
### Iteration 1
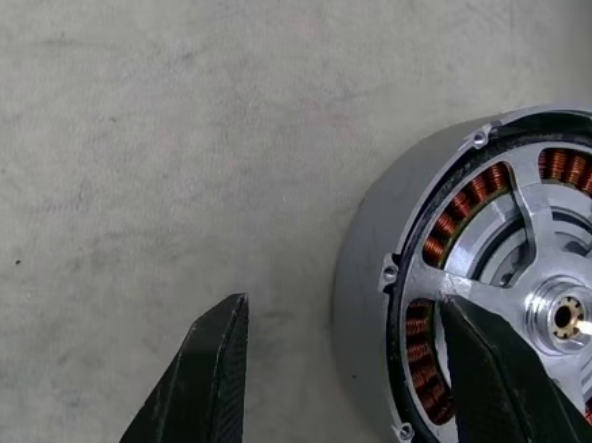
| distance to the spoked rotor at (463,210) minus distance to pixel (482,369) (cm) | 3.7 |
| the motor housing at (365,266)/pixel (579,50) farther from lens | pixel (579,50) |
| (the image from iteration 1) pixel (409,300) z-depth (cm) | 11.0 |

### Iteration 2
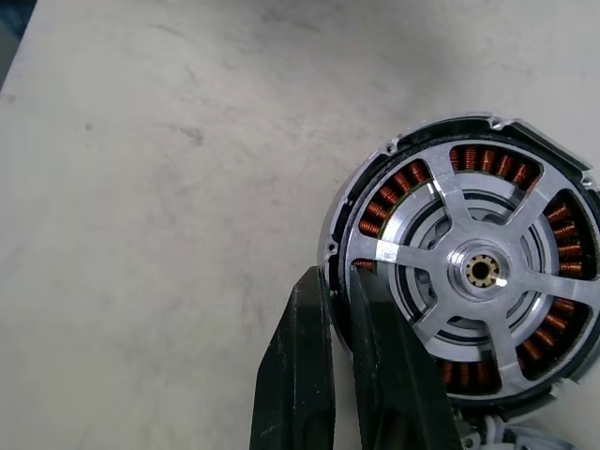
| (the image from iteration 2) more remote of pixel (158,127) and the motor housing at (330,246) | pixel (158,127) |
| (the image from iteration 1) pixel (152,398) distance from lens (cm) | 7.1 |
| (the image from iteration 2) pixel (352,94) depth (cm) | 14.7 |
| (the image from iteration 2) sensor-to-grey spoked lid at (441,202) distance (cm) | 9.7 |
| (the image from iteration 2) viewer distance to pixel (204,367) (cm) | 11.7 |
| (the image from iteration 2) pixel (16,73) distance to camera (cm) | 15.2 |
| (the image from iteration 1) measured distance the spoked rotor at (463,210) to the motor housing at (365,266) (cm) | 2.5 |
